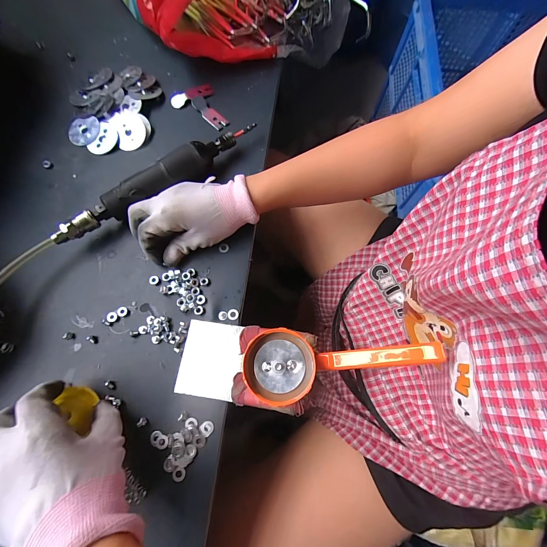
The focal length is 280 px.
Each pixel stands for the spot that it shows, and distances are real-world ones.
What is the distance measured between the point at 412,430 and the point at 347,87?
1.28 metres

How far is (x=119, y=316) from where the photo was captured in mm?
308

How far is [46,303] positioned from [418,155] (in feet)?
1.48

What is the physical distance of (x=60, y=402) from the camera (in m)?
0.26

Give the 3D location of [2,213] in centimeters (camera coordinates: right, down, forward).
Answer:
(-34.8, -7.7, 35.6)

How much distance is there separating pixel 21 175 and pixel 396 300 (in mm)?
509

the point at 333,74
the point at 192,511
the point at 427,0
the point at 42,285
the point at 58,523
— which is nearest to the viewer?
the point at 58,523

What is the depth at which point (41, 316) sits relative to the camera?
311 millimetres

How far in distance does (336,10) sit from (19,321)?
660mm

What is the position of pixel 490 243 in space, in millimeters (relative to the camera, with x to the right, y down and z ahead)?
(118, -16, 151)

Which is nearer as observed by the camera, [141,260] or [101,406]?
[101,406]

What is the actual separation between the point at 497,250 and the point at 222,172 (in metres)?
0.32

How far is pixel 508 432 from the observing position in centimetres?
17.0

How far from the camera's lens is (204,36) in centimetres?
42.6

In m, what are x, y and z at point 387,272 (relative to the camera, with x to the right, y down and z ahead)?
(0.132, -0.001, 0.321)

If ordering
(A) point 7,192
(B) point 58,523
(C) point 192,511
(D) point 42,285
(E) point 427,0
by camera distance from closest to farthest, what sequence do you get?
1. (B) point 58,523
2. (C) point 192,511
3. (D) point 42,285
4. (A) point 7,192
5. (E) point 427,0

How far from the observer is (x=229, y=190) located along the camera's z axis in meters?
0.31

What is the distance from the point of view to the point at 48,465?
0.615 ft

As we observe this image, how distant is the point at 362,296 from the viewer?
0.34 meters

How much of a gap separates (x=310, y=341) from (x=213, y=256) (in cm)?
15.3

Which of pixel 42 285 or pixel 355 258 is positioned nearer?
pixel 42 285

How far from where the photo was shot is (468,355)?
8.01 inches
